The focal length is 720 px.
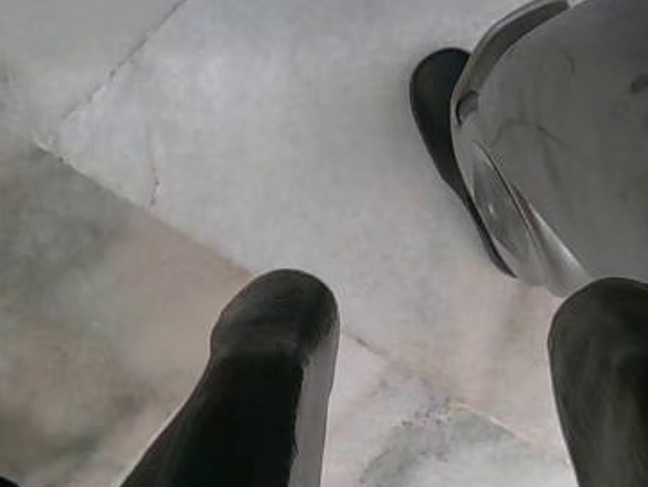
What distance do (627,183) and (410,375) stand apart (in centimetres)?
52.9

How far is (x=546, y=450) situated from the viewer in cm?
61.7

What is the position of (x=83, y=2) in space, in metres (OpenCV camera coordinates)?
(-0.181, -0.182, 0.567)

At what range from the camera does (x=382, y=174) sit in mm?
576

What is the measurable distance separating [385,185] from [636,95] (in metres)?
0.481

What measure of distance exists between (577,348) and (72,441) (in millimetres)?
653

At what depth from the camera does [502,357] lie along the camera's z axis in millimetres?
601

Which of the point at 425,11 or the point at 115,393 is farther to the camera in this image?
the point at 115,393

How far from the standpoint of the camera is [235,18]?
1.838 ft

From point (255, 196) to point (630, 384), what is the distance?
53.0 centimetres

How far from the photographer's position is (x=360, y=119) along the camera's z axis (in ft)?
1.864

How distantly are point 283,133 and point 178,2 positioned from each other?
124mm

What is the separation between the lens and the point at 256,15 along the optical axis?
21.98 inches

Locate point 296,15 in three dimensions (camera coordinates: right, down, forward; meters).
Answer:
(-0.020, -0.173, 0.556)

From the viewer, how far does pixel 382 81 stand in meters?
0.560

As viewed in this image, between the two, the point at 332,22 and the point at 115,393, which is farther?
the point at 115,393

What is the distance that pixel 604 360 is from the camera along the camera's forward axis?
7.6 cm

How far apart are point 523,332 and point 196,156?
30.8 cm

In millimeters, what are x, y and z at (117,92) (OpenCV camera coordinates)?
(-160, -118, 580)

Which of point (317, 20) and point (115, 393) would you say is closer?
point (317, 20)

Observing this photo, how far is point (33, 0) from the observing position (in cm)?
57.1
